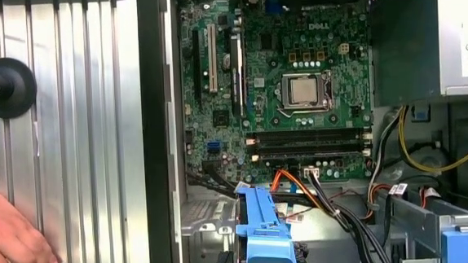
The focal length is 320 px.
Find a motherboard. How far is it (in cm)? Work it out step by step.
Position in the image: (277, 90)
Edges: (183, 92), (369, 87)
Size in the image = √((369 − 183)² + (92 − 87)²) = 186 px
Real size ≈ 24.2 cm
Depth = focal length × real size / size in the image = 320 × 24.2 / 186 = 41.6 cm
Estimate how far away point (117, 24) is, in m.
0.443
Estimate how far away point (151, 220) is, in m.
0.269
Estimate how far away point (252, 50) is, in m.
0.421
